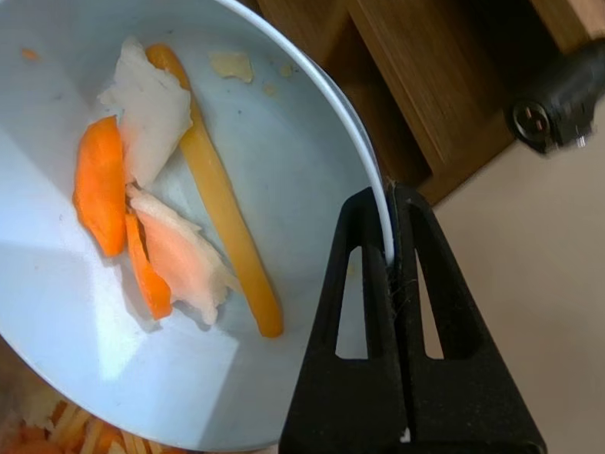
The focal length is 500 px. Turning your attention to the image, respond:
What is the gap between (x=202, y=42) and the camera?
0.449 feet

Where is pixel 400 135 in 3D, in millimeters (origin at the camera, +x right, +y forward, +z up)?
(116, 577, 108)

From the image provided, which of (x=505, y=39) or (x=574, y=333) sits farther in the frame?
(x=505, y=39)

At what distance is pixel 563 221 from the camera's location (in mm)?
284

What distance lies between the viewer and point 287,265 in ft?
0.526

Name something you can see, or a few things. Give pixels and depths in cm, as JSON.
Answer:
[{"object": "dish", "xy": [19, 250], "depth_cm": 15.1}]

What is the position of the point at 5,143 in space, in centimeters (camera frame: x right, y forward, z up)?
(-8.1, 14.3, 2.3)

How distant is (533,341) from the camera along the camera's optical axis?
1.108ft

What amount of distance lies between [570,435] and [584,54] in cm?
25.4

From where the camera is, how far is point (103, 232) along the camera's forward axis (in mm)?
160

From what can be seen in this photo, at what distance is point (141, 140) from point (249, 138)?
0.102ft

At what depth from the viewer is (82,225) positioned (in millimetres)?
166

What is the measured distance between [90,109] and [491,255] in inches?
11.19

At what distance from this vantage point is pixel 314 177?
148mm

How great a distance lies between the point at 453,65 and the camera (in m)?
0.439

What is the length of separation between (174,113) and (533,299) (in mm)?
277

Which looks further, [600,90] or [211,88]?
[600,90]

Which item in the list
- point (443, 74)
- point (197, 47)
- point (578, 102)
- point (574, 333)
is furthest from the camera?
point (443, 74)
